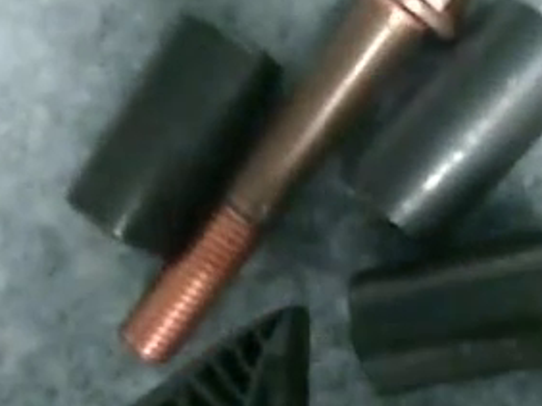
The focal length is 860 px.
Tell me how far into the scene the spot at [360, 141] sits, measured from the camera. (Unit: inches) Round it. Around 5 in
depth from camera for the copper bolt @ [300, 139]
(Unit: inches) Round it. Around 5 in
What's the range from the camera to the spot at [531, 397] in inches? Round it. Around 5 in
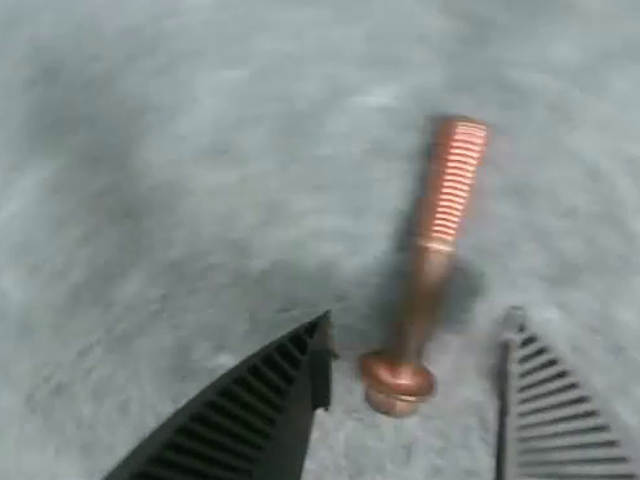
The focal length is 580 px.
Tell me how far into the scene the bolt @ [436, 240] sits, measured from the camera. (Unit: inches) Round it. Around 6 in
depth from camera for the spot at [44, 87]
(Unit: inches) Round it. Around 7 in
What's the range from the camera to the spot at [405, 361] in inches? Round it. Around 6 in
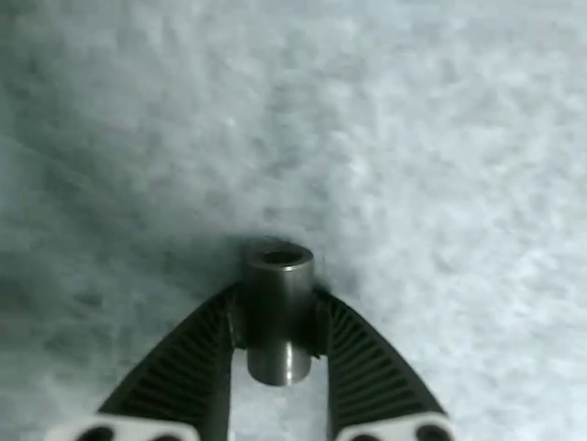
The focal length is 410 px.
Tell me how far into the scene the sleeve @ [277, 270] sits, measured from the camera. (Unit: inches) Round it. Around 4 in
depth from camera for the spot at [356, 165]
(Unit: inches) Round it. Around 4 in
What's the range from the camera to the spot at [558, 160] in inches? Round it. Around 4 in
